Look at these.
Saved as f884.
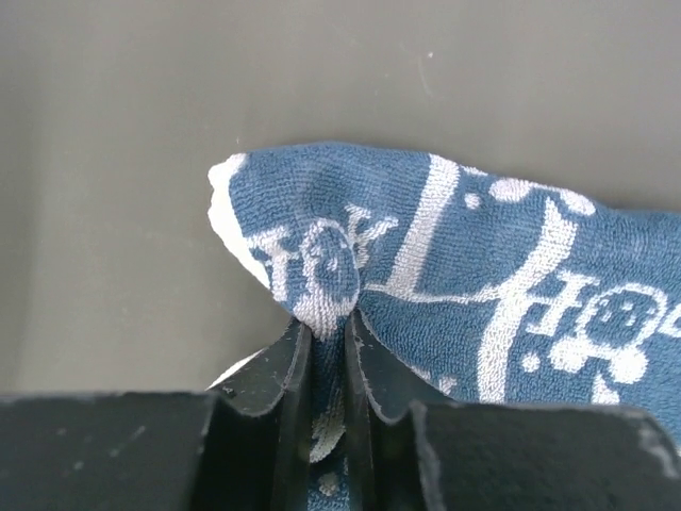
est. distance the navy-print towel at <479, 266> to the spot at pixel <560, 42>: 84 millimeters
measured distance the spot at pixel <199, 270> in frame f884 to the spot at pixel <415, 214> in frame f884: 80 millimeters
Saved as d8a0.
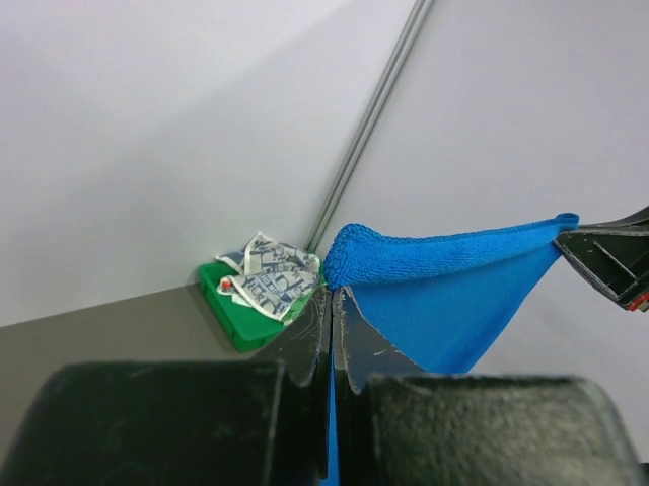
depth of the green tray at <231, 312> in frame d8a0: 966 millimeters
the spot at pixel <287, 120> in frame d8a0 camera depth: 863 millimeters
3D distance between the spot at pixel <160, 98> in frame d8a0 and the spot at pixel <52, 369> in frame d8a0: 510 millimeters
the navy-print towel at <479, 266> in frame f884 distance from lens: 139 millimeters
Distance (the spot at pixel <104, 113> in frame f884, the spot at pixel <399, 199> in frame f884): 109 millimeters
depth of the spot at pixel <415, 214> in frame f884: 136 millimeters
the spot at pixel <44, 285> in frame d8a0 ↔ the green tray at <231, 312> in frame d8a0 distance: 388 millimeters
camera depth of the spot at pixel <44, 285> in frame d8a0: 724 millimeters
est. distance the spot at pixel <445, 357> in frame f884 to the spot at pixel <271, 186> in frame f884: 81 millimeters
